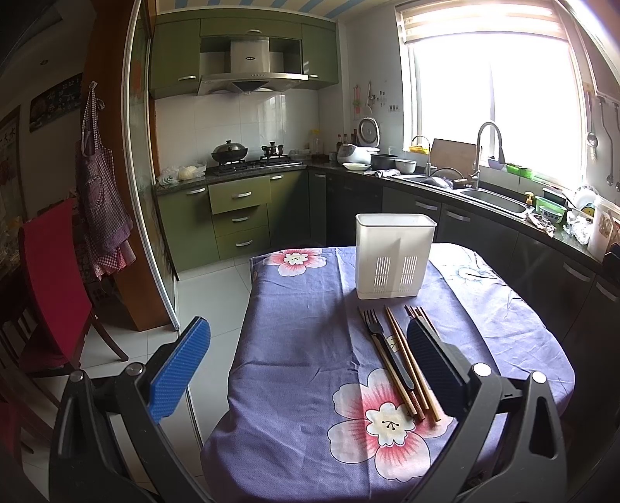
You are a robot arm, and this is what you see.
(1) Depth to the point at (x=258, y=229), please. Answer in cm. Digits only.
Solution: 197.6
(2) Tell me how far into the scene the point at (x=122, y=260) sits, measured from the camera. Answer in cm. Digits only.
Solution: 102.2
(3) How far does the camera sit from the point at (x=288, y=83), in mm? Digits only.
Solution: 1784
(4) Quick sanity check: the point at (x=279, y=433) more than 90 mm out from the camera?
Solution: Yes.
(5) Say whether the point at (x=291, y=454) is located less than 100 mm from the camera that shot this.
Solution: No.
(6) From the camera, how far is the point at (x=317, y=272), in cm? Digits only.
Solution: 55.2
